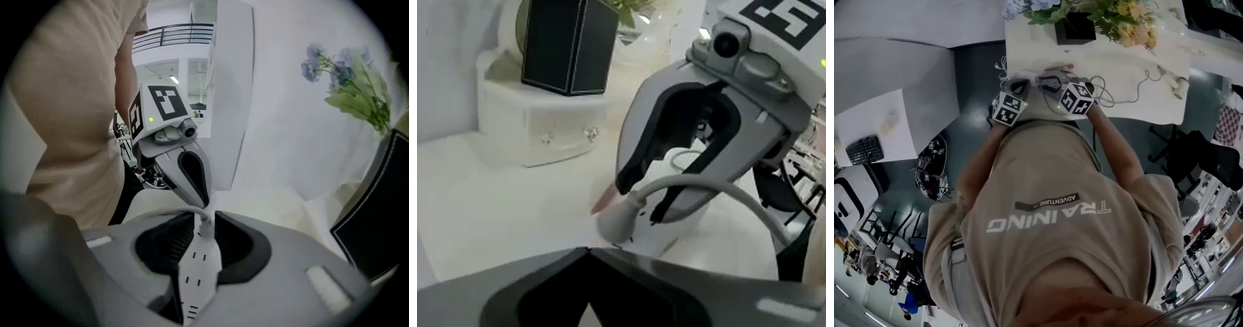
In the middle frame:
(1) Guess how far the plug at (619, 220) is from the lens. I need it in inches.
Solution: 5.1 inches
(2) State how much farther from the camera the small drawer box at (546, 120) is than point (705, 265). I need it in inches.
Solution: 1.1 inches
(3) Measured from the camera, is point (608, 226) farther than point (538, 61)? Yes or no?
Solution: no
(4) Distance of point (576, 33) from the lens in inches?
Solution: 7.0 inches
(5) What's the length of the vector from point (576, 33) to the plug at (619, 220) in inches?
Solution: 7.6 inches
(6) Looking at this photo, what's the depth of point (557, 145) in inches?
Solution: 9.5 inches
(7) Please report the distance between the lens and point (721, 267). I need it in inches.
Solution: 7.2 inches
